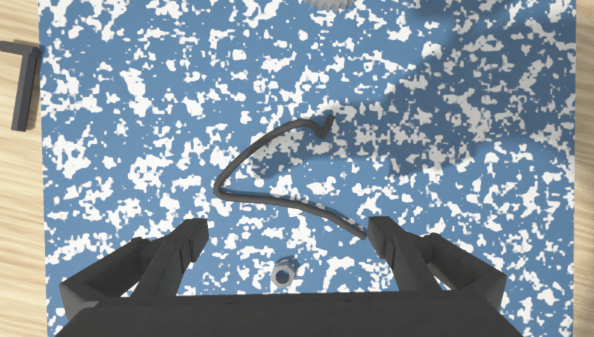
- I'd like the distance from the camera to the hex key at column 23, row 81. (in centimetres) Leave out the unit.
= 18.6
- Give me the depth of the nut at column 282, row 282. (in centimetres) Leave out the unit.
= 19.8
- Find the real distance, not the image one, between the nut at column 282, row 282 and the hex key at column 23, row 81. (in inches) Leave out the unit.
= 9.1
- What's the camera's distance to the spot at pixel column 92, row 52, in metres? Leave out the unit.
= 0.194
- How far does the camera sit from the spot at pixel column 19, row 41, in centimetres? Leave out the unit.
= 19.4
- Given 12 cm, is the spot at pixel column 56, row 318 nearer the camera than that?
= no
